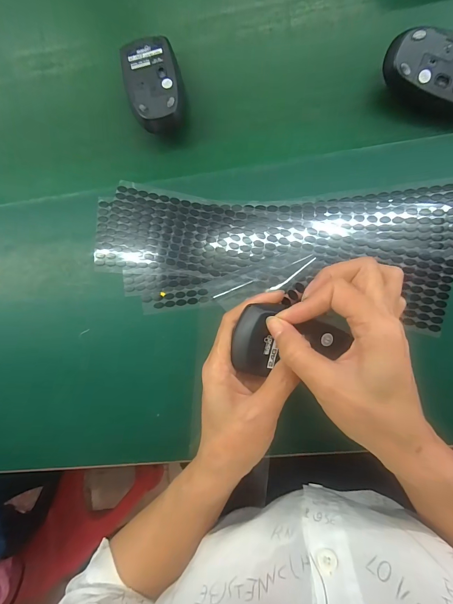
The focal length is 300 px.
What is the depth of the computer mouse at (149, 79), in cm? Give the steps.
Endpoints: (142, 38), (166, 136)
True span ≈ 10.5 cm
Span in pixels = sqrt((166 - 142)^2 + (136 - 38)^2) = 101 px
Depth = focal length * true span / span in pixels = 300 * 10.5 / 101 = 31.2 cm
